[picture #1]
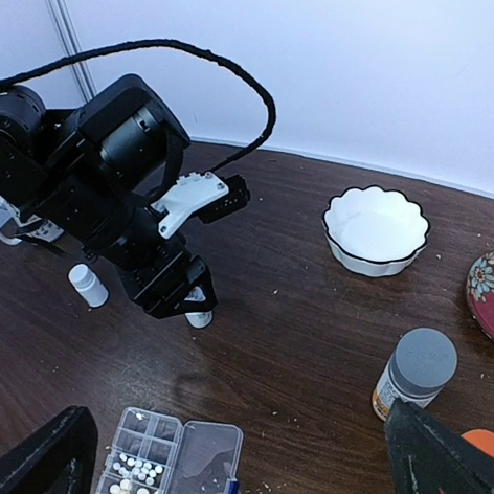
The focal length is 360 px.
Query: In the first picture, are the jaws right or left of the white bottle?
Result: Right
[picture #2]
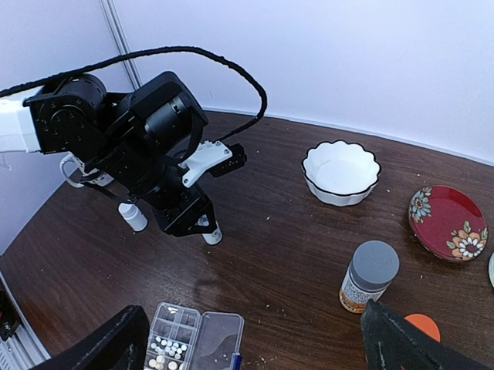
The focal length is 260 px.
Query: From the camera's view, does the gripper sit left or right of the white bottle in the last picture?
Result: Right
